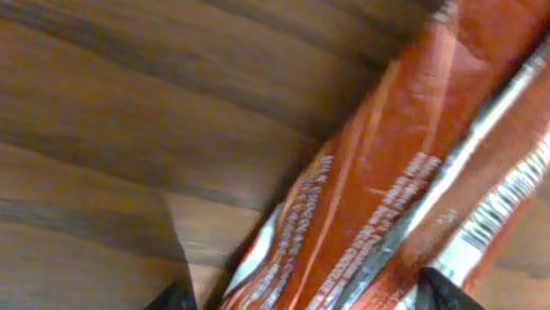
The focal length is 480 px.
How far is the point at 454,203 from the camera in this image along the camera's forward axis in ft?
0.346

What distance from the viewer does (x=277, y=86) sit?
92 mm

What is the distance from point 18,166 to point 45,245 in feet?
0.050

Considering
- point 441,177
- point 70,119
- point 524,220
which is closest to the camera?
point 70,119

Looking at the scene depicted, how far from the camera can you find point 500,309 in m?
0.159

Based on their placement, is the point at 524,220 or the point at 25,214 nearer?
the point at 25,214

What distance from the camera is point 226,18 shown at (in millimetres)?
82

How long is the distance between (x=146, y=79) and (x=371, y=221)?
0.051 metres

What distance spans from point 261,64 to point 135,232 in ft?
0.127

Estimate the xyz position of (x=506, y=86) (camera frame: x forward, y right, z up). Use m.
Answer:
(0.102, 0.050, 0.015)

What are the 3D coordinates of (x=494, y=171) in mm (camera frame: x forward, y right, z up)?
(109, 51, -4)

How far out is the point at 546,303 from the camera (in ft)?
0.564

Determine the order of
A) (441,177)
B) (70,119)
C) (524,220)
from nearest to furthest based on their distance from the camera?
(70,119) → (441,177) → (524,220)

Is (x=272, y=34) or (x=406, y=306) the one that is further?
(x=406, y=306)

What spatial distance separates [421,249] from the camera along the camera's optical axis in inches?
4.14

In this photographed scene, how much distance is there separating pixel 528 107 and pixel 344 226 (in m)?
0.052

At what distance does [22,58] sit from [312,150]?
0.055 meters

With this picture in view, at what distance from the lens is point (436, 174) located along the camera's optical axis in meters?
0.099

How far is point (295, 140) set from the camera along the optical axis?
0.321 feet

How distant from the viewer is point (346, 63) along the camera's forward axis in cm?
9.6

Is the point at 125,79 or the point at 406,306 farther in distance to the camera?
the point at 406,306

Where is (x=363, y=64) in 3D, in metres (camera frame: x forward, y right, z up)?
(0.098, 0.018, 0.019)
